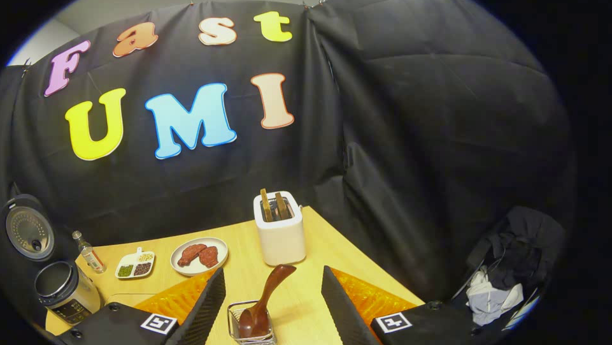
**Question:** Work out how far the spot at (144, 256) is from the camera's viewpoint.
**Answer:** Around 20.2 in

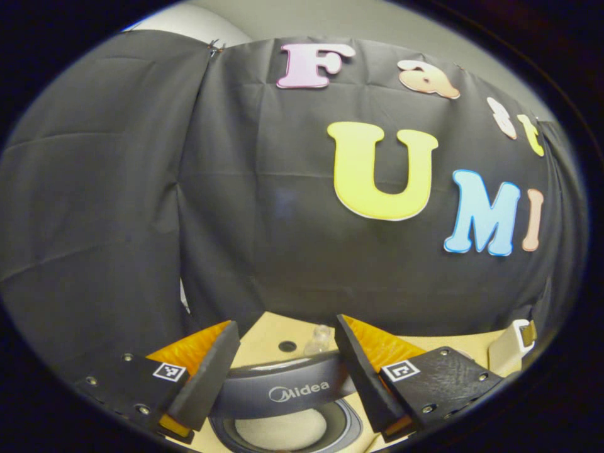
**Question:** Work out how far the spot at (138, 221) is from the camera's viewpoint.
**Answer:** Around 18.8 in

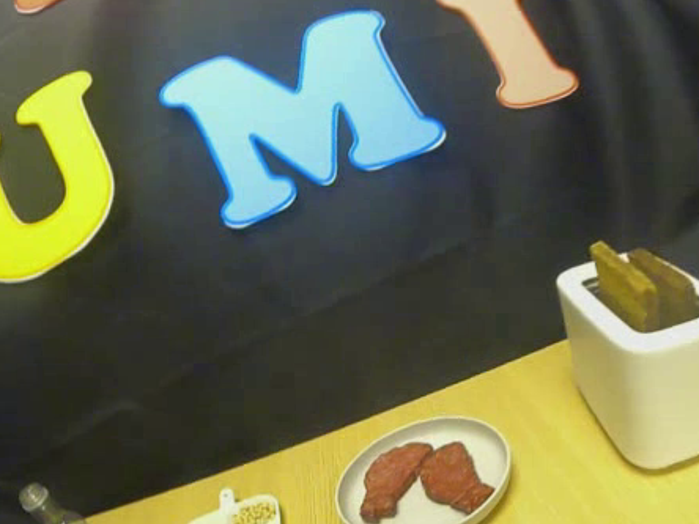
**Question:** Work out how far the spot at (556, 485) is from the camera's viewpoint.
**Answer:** Around 17.1 in

